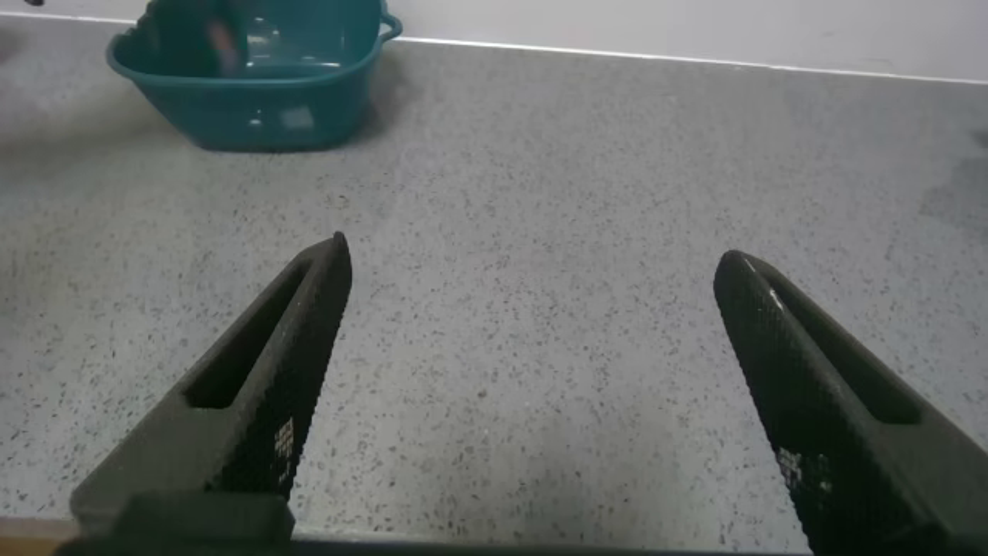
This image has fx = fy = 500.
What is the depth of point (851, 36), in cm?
54.5
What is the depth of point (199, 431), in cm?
6.9
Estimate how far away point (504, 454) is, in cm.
25.8
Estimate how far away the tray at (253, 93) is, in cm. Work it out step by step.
True size ≈ 17.2 cm
Opposite edges: (122, 76), (369, 76)
Size in the image = 369 - 122 = 247 px
Distance from the camera = focal length * true size / size in the image = 500 * 17.2 / 247 = 34.8 cm
